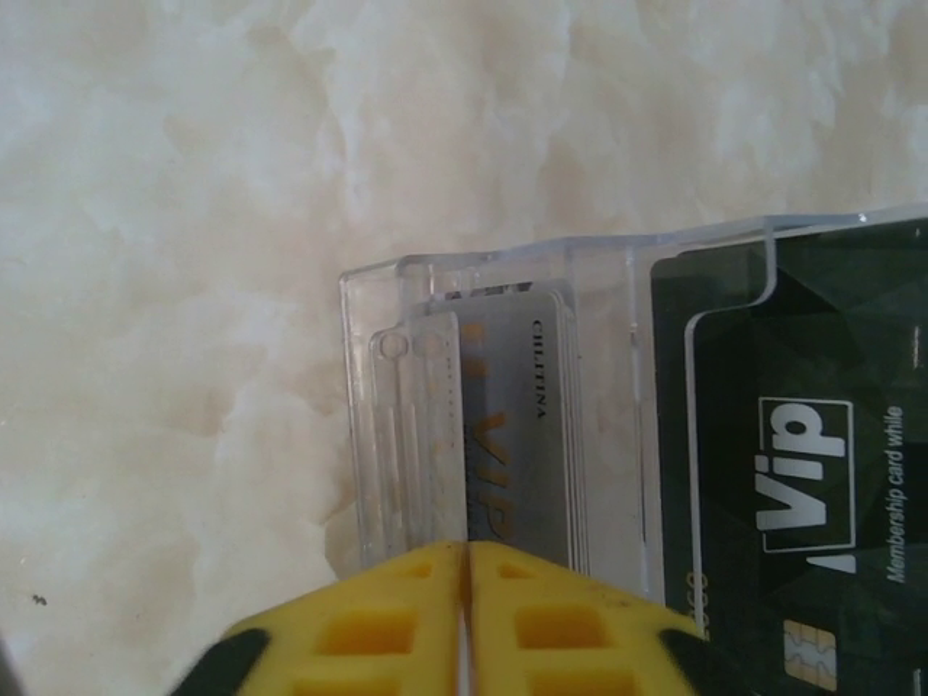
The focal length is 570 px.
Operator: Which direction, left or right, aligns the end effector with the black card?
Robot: right
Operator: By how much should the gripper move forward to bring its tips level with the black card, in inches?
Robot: 0.6
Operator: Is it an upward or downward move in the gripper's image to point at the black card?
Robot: up
